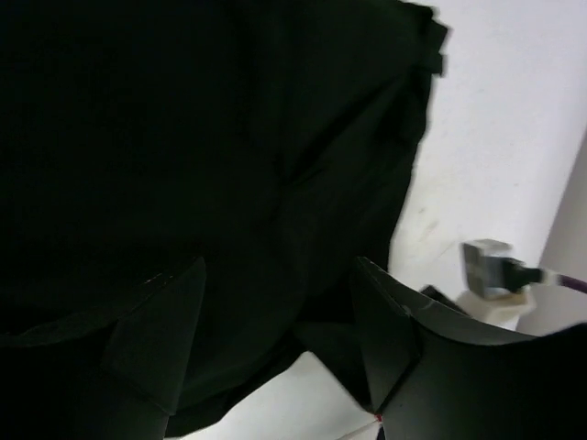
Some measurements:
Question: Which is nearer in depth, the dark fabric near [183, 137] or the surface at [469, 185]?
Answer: The dark fabric near [183, 137].

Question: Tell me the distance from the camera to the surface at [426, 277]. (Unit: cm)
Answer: Approximately 40.9 cm.

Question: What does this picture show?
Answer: It shows a dark piece of cloth spread on a light surface, seen from just behind a gripper's two fingers.

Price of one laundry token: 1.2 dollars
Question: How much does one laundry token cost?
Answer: One laundry token costs 1.2 dollars.

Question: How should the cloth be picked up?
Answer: Pinch it gently at an edge or a raised fold and lift it slowly so that it doesn't bunch up.

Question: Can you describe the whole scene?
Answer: A large piece of very dark cloth lies on a pale surface, with soft folds running through it. Two dark gripper fingers reach in from the bottom of the view. On the right is a blurry grey and white object with what looks like a cord coming out of it.

